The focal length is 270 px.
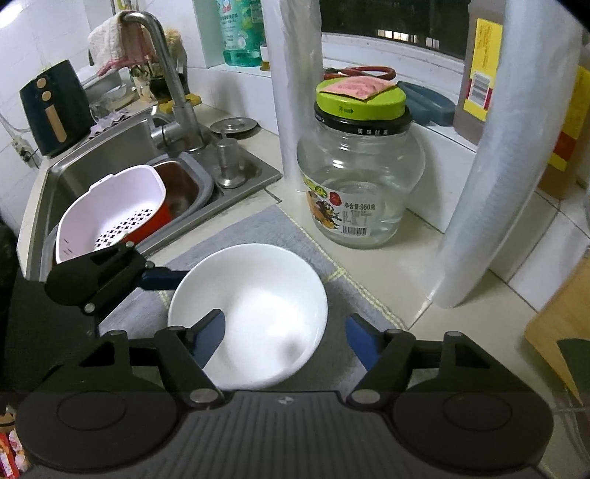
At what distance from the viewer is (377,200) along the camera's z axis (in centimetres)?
20.5

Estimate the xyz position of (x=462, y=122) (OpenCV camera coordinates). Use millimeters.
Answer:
(165, -120, 196)

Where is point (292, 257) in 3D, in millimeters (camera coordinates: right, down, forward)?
(5, 4, 199)

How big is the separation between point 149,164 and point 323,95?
0.389 m

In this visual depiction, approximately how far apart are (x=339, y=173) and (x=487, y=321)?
0.193 metres

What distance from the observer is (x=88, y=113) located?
64.7cm

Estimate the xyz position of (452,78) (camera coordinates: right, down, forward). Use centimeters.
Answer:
(20.6, -21.4, 24.2)

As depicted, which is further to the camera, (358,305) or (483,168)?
(358,305)

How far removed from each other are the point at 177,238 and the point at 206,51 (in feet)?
1.483

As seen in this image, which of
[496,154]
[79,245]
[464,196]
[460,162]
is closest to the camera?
[496,154]

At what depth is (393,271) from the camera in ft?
0.808

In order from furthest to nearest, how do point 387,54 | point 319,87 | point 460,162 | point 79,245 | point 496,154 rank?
point 79,245 > point 387,54 > point 460,162 > point 319,87 > point 496,154

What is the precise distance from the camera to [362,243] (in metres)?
0.256

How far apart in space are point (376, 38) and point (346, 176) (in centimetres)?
29.2

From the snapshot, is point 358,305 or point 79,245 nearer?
point 358,305

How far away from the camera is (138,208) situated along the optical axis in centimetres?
44.7

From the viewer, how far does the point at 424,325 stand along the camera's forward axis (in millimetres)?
207

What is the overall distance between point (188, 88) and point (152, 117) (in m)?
0.139

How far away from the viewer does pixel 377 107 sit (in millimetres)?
163

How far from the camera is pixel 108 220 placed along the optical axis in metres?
0.434

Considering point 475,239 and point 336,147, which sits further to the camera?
point 336,147

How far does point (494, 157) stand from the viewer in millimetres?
115

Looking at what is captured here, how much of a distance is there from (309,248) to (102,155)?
733mm
